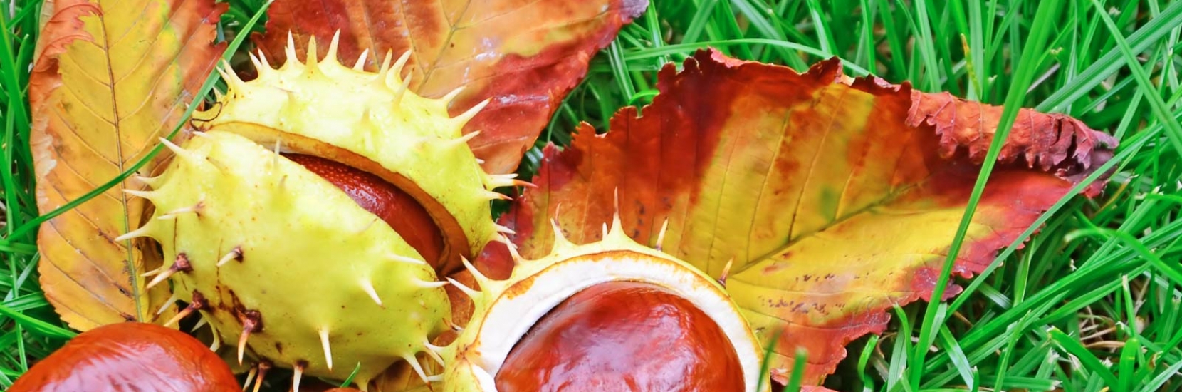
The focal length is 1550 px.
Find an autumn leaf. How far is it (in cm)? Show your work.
Position in the image: (802, 193)
Endpoints: (524, 193), (1096, 189)
Apparent size = √((1096 - 524)² + (193 - 189)²) = 572 px
Physical size ≈ 8.5 cm
Depth = focal length × physical size / apparent size = 1550 × 8.5 / 572 = 23.0 cm
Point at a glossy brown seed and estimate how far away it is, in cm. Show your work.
Position in the image: (382, 204)
Endpoints: (284, 154), (442, 245)
Apparent size = √((442 - 284)² + (245 - 154)²) = 182 px
Physical size ≈ 2.5 cm
Depth = focal length × physical size / apparent size = 1550 × 2.5 / 182 = 21.3 cm
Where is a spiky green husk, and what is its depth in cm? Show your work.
Position in the image: (365, 130)
Endpoints: (223, 73), (507, 185)
Apparent size = √((507 - 223)² + (185 - 73)²) = 305 px
Physical size ≈ 4.2 cm
Depth = focal length × physical size / apparent size = 1550 × 4.2 / 305 = 21.3 cm
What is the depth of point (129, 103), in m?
0.23
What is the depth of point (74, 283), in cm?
23.0
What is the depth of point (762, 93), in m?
0.23
